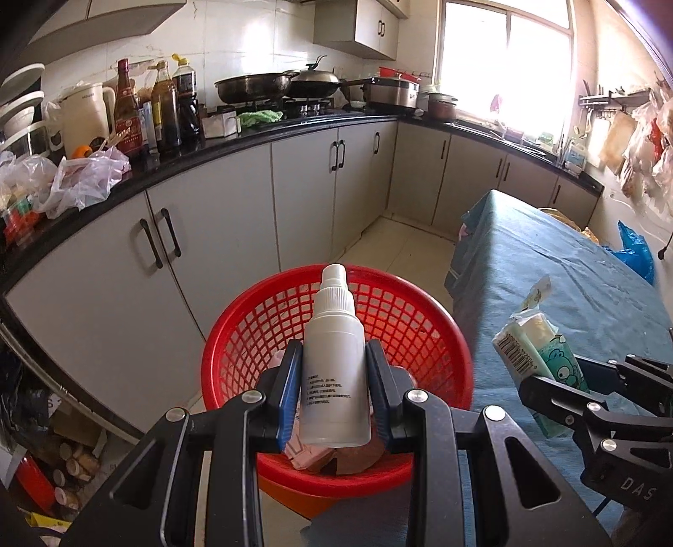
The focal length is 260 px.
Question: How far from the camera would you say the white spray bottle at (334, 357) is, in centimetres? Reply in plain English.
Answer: The depth is 10.3 cm.

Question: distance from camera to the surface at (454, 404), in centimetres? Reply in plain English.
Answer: It's roughly 15.3 cm from the lens.

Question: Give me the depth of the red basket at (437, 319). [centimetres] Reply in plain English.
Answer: Somewhere near 21.5 cm.

